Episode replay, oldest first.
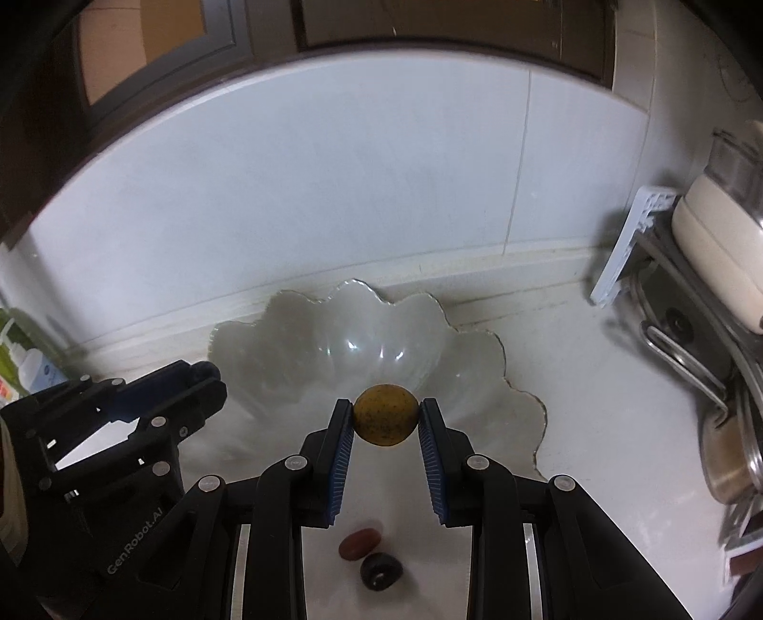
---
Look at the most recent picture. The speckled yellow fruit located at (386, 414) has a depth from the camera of 10.9 cm.
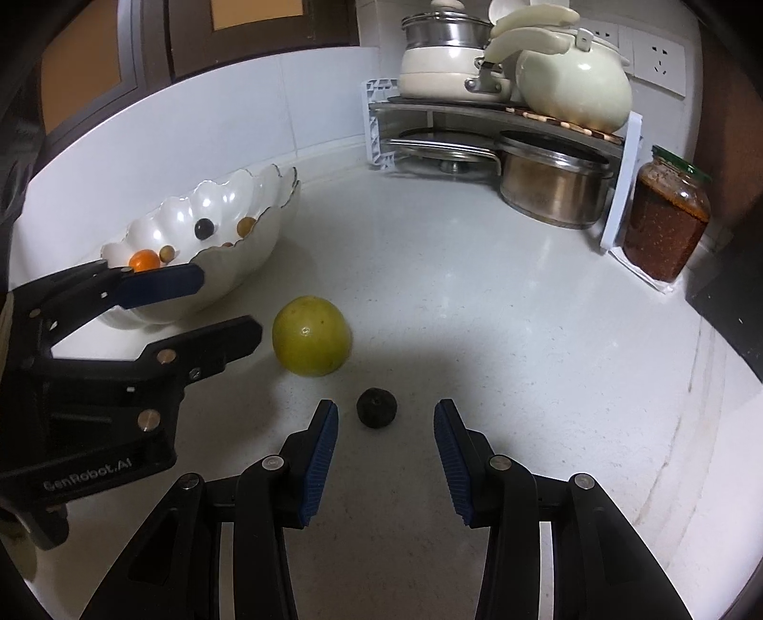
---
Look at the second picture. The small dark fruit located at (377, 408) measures 2.2 cm across.
